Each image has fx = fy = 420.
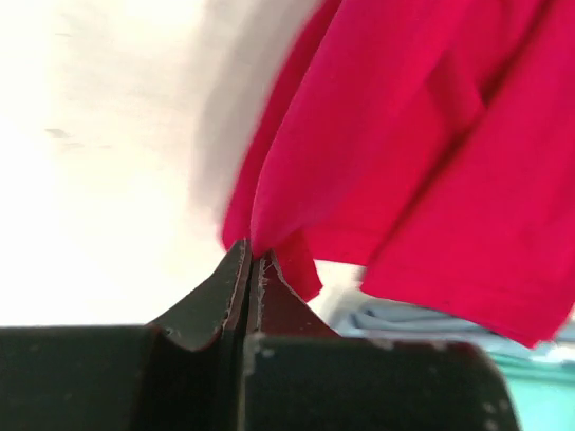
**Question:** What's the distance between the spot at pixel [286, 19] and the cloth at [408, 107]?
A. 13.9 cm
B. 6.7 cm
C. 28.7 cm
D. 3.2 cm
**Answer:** B. 6.7 cm

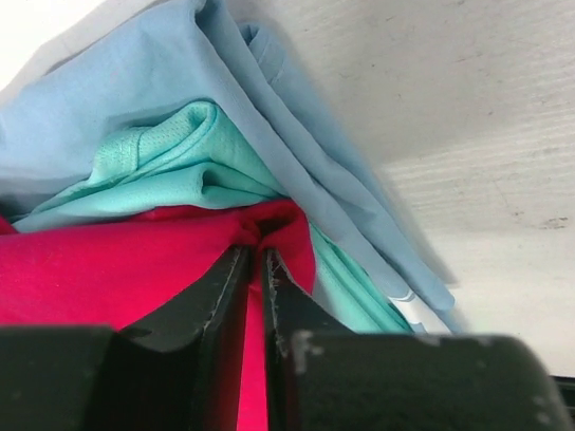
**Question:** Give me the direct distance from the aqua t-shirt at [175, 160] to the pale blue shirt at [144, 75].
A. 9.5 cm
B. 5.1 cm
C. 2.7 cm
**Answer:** C. 2.7 cm

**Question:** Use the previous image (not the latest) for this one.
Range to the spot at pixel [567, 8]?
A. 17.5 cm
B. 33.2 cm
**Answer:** A. 17.5 cm

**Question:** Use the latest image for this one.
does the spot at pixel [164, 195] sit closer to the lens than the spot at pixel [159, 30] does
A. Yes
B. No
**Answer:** B. No

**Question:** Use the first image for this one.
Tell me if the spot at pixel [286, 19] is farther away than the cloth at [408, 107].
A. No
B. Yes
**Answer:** A. No

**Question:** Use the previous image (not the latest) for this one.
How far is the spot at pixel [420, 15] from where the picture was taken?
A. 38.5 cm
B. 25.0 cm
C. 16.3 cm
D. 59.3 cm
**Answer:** C. 16.3 cm

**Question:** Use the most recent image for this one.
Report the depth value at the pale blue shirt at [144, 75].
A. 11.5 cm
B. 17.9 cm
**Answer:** A. 11.5 cm

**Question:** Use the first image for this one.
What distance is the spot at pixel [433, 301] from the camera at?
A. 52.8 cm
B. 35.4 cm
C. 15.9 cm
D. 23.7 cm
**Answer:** D. 23.7 cm

